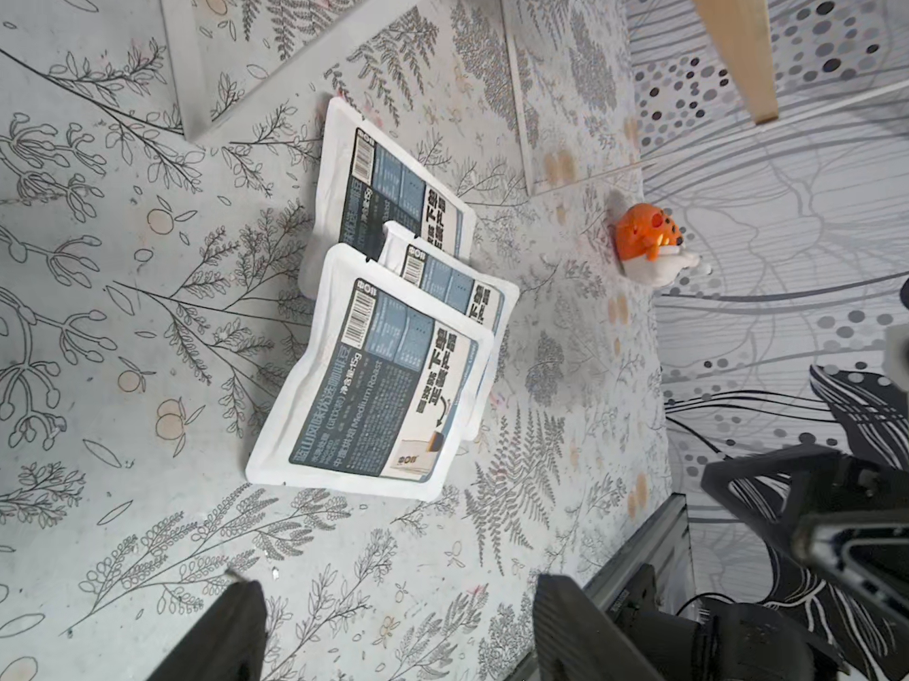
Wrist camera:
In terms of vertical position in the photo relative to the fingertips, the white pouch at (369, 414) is further up.
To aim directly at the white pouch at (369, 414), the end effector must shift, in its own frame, down.
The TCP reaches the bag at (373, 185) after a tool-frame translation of 1 centimeter to the left, 5 centimeters up and 18 centimeters forward.
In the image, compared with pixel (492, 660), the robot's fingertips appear higher.
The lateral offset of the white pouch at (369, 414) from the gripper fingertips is 1 centimeter to the left.
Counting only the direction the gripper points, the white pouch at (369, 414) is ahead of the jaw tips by 11 centimeters.
